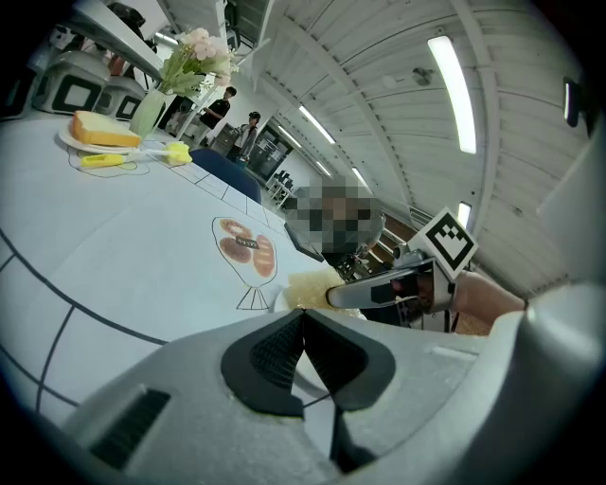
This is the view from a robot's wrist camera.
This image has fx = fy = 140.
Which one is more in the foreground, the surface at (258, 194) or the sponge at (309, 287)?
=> The sponge at (309, 287)
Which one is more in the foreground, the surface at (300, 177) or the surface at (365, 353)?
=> The surface at (365, 353)
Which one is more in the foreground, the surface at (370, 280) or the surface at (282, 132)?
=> The surface at (370, 280)
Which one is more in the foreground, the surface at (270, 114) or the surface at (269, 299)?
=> The surface at (269, 299)
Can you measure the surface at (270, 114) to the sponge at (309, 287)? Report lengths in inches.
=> 207.2 in
